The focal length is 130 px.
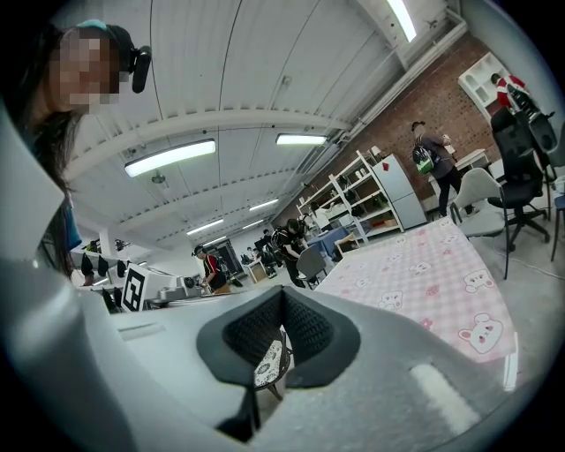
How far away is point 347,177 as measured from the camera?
3257 mm

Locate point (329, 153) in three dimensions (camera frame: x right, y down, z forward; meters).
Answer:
(1.275, -1.843, 3.309)

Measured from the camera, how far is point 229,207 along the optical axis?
4.357 m

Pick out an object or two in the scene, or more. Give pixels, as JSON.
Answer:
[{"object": "floral chair cushion", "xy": [269, 363]}]

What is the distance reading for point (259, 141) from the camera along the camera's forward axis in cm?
225.4

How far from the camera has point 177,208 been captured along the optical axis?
8.372 feet

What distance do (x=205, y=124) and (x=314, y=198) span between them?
3545 millimetres

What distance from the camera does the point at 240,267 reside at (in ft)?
15.173

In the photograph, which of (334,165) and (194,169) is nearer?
(194,169)

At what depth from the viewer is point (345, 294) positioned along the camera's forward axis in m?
0.494

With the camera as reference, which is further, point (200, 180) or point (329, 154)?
point (329, 154)

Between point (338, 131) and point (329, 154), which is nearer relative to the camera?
point (338, 131)

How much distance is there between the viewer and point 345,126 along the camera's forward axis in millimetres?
2588

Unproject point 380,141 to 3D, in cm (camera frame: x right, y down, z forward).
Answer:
(220.0, -179.1, 236.8)

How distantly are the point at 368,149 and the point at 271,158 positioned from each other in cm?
235.8

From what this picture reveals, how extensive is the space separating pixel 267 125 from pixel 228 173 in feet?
4.332

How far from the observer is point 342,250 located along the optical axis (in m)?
1.789

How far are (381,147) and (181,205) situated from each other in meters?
4.737
